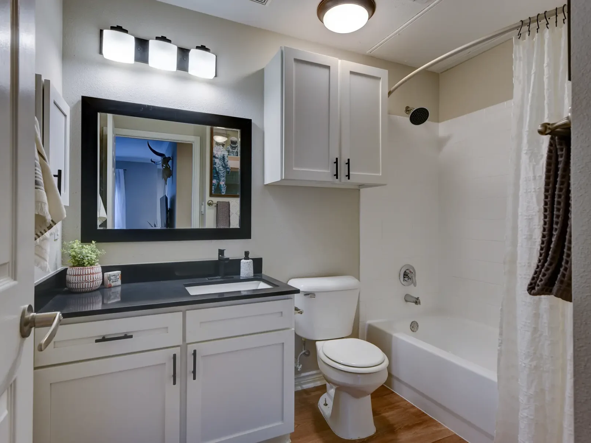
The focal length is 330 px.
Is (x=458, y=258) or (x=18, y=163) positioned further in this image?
(x=458, y=258)

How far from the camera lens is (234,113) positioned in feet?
6.98

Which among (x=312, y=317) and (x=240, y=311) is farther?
(x=312, y=317)

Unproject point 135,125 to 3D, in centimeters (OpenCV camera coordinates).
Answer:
(-92, -55, 188)

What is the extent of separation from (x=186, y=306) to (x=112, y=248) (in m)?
0.68

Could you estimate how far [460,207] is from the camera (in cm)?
270

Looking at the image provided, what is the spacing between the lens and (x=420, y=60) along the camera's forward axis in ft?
8.73

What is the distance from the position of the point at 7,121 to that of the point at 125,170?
1400 mm

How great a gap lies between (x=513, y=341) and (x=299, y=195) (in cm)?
147

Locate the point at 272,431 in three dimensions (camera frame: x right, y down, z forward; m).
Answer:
(-0.12, 1.06, 1.64)

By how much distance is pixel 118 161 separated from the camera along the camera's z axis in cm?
184

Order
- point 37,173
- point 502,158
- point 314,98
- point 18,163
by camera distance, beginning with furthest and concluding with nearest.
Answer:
1. point 502,158
2. point 314,98
3. point 37,173
4. point 18,163

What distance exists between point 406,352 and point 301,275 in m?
0.87

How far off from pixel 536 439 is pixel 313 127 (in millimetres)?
1894

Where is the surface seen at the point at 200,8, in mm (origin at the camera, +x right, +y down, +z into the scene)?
(-581, -1299, 1981)

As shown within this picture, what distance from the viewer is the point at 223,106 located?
6.87ft

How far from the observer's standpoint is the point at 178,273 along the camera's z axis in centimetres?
193

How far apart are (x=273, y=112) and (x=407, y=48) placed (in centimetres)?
123

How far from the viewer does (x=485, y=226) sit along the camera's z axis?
249 cm

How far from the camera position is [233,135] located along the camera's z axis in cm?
211

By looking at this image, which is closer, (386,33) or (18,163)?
(18,163)

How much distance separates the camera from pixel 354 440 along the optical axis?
5.83 ft

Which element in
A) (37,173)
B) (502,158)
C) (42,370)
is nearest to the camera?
(37,173)
